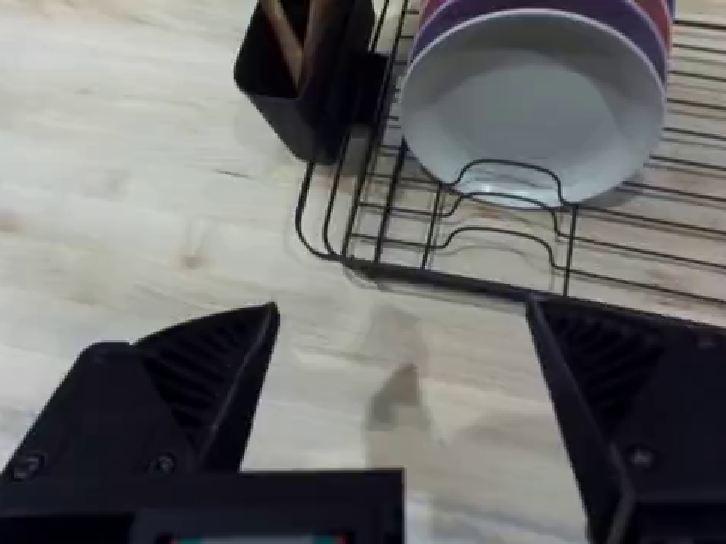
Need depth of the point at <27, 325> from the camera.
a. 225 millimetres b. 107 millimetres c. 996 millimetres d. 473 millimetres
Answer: d
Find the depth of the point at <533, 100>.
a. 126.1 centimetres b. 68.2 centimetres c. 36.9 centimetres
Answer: c
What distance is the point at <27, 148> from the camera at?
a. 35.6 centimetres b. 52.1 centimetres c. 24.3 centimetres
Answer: b
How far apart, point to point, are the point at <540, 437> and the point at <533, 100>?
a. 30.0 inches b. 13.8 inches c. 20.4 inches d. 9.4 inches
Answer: d
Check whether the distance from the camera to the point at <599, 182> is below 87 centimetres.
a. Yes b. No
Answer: a
